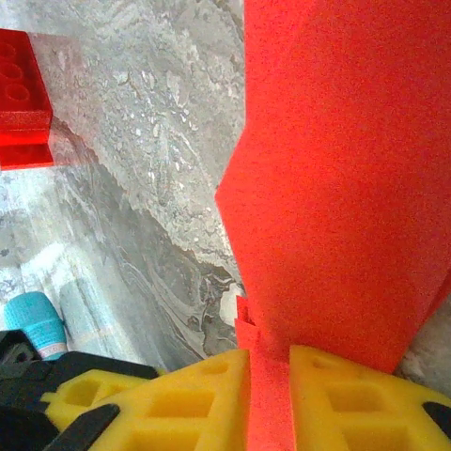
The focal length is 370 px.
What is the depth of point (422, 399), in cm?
6.4
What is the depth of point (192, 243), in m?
0.130
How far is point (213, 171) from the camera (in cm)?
11.1
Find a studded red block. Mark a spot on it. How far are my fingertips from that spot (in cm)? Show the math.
Where the fingertips would meet: at (272, 364), depth ≈ 9.3 cm
Studded red block: at (10, 96), depth ≈ 22.6 cm
Forward = object depth − fingertip depth = 22.6 − 9.3 = 13.3 cm
Right of the fingertips ≈ -16.1 cm
Down from the fingertips ≈ -11.6 cm
Total distance = √(forward² + right² + down²) = √(13.3² + (-16.1)² + (-11.6)²) = 23.9 cm
